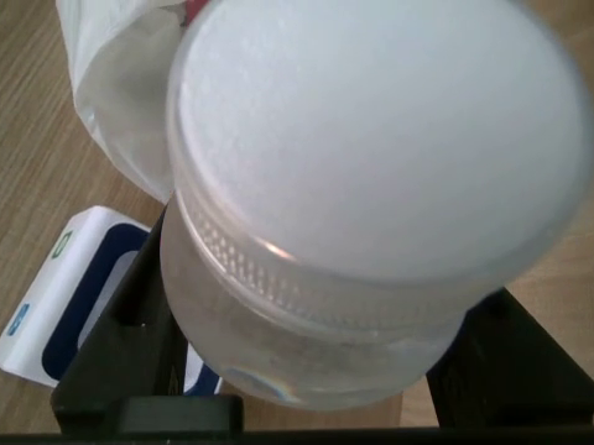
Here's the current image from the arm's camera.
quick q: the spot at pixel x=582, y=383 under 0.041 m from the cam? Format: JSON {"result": false}
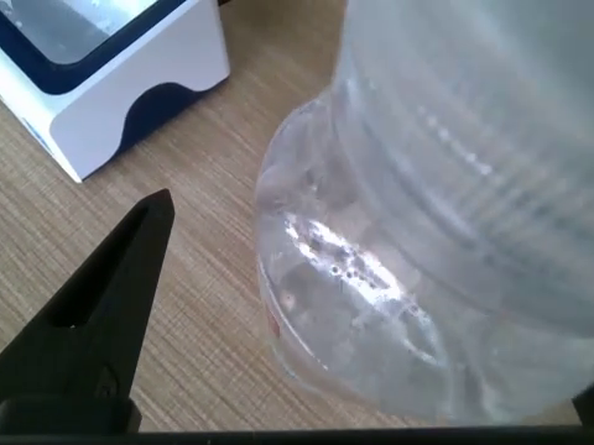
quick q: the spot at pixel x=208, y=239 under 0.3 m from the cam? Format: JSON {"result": true}
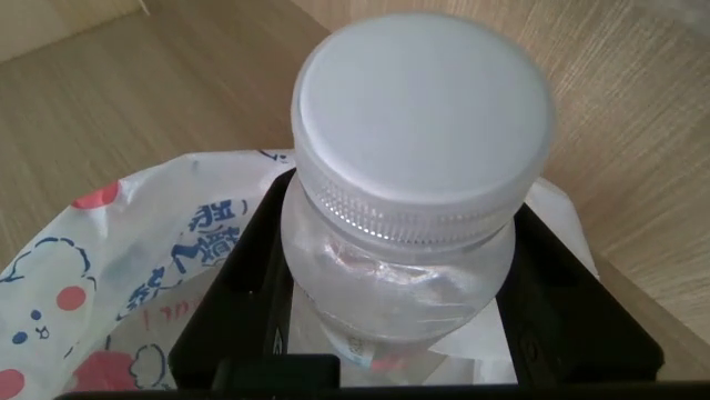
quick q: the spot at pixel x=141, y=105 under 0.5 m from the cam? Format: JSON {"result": true}
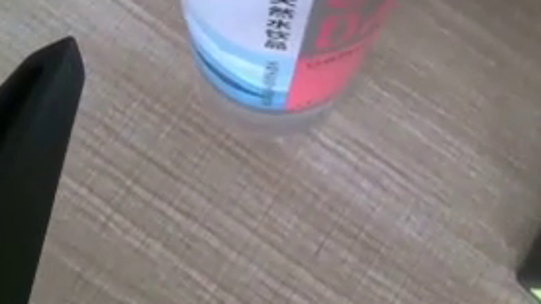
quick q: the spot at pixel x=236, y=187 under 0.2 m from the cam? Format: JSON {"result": false}
